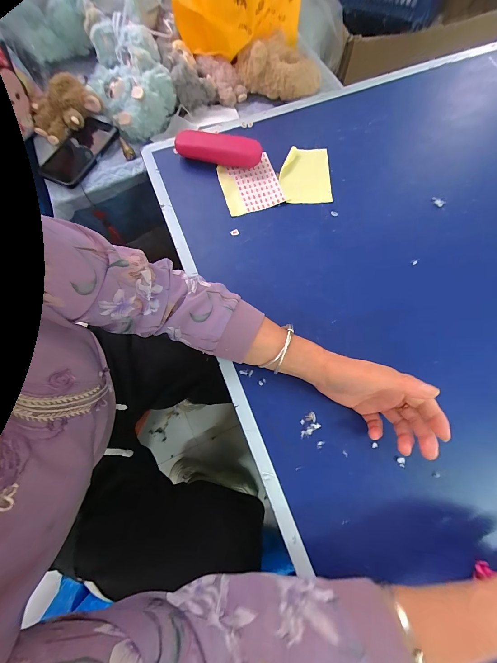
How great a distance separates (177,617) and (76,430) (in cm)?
19.7

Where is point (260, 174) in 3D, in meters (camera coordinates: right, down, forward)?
(0.021, -0.280, 0.482)

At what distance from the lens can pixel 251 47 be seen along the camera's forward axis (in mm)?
487

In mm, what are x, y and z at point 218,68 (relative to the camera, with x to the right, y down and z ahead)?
(-59, -519, 532)

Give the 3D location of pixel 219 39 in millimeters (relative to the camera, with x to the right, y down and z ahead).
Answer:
(-54, -552, 510)

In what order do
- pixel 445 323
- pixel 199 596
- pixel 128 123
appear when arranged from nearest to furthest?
pixel 199 596 → pixel 445 323 → pixel 128 123

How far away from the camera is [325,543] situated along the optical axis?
316 mm

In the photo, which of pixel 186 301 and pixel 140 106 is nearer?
pixel 186 301

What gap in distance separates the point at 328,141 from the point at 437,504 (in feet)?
1.986

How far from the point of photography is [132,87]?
0.482 m

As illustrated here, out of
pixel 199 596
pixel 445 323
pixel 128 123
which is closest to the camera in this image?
pixel 199 596

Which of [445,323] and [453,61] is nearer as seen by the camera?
[445,323]

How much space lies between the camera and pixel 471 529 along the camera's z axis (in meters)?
0.332

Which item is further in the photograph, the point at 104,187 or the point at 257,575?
the point at 104,187

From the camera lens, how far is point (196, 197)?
46.3 centimetres

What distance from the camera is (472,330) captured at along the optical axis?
39.7 cm

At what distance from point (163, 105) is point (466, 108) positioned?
59.7 centimetres

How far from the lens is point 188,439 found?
2.801 ft

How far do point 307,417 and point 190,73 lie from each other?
63.8cm

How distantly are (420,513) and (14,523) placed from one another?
421 millimetres

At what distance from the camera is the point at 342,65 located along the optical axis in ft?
3.733

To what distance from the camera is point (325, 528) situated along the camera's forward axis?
12.70 inches

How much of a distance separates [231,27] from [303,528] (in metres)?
0.806
